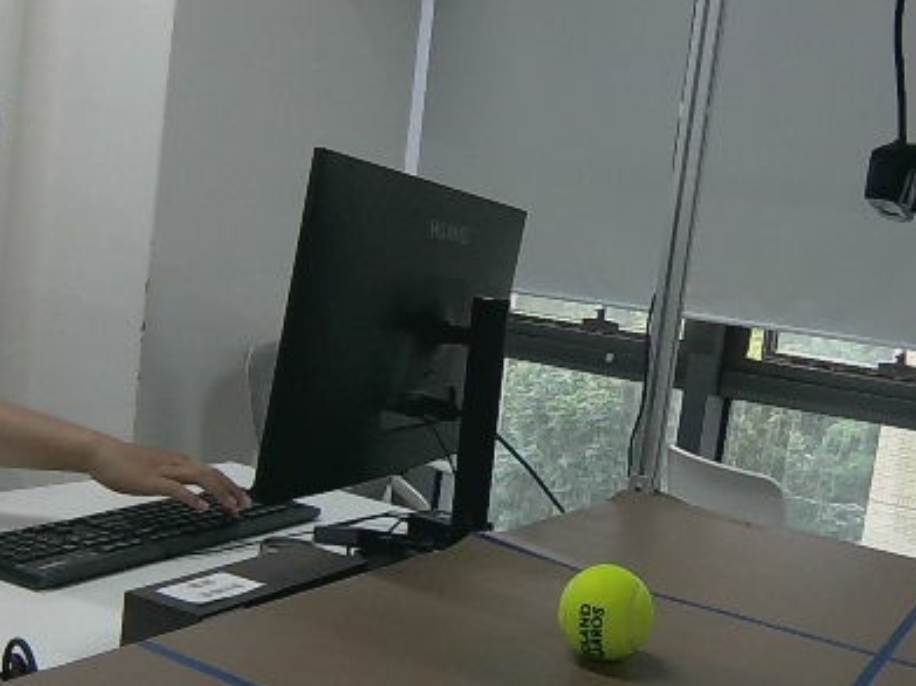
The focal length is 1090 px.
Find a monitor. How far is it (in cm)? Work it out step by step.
Pixel: (401, 275)
Edge pixels: (374, 478), (428, 181)
Size in pixels = √((428 − 374)² + (478 − 181)²) = 302 px
True size ≈ 31.3 cm
Distance from the camera = focal length × true size / size in pixels = 1090 × 31.3 / 302 = 113.0 cm
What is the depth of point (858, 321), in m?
2.466
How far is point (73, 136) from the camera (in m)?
2.187
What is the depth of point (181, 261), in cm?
222.4
